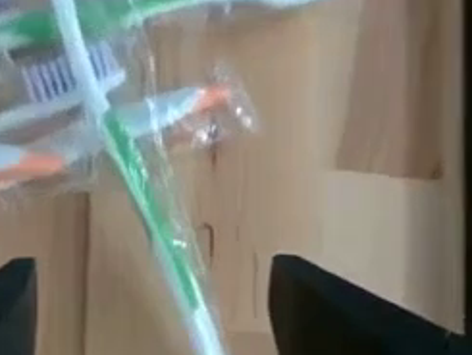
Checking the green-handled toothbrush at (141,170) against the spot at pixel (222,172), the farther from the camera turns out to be the spot at pixel (222,172).
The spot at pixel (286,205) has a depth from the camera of 21.2 cm.
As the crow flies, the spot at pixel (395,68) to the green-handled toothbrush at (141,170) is 10.4 cm.
